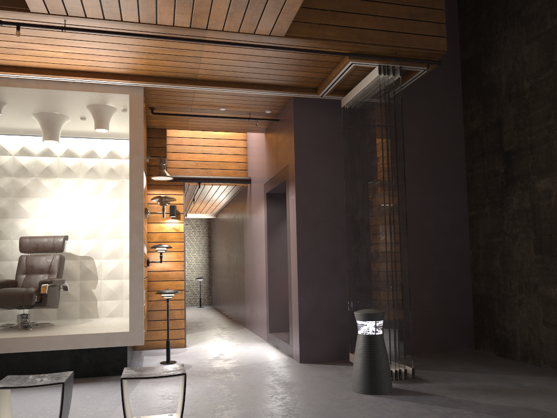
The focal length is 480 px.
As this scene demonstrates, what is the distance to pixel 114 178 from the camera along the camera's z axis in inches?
258

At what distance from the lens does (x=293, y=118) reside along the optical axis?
5621 millimetres

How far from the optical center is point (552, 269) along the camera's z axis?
15.7 ft

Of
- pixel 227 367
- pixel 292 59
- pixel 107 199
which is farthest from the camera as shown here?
pixel 107 199

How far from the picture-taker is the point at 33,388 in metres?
4.50

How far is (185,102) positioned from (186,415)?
3644mm

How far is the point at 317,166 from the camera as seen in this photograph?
564 cm

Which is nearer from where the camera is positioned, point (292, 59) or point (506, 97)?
point (292, 59)

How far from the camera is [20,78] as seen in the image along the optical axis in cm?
477

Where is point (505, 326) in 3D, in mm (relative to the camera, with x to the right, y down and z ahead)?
(2564, 1058, 5439)

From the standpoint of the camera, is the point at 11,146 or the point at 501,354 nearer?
the point at 501,354

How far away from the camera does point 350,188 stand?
531 cm

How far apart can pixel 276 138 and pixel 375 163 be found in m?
2.09

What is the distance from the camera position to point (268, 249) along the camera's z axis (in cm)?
701

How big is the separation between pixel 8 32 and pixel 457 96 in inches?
198

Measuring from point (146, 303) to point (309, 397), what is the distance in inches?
112

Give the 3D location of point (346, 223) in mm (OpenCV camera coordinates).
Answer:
(768, -109, 5418)

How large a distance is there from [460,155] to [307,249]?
2382mm

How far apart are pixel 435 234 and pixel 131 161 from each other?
368 centimetres

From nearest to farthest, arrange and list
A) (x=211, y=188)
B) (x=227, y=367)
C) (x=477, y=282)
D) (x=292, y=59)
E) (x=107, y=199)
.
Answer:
1. (x=292, y=59)
2. (x=227, y=367)
3. (x=477, y=282)
4. (x=107, y=199)
5. (x=211, y=188)

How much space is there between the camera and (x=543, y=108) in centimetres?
489

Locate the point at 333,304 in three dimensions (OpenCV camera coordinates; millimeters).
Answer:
(631, 824, 5564)

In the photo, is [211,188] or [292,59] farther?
[211,188]
